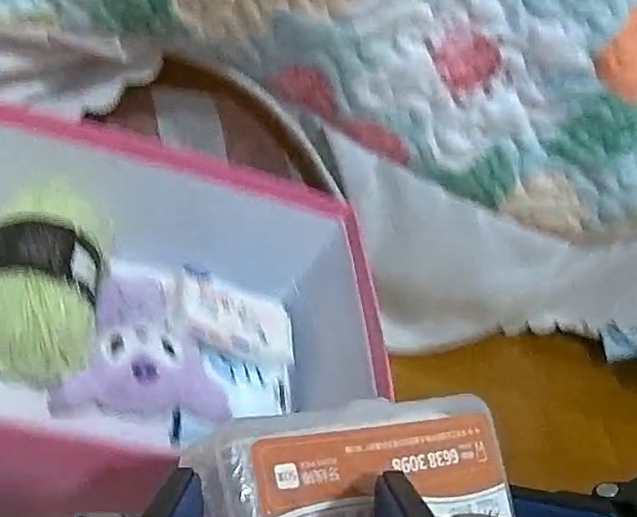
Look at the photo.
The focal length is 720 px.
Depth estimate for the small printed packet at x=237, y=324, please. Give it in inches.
17.6 in
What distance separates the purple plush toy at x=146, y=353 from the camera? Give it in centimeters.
40.4 cm
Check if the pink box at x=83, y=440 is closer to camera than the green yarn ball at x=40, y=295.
yes
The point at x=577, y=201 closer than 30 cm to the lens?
no
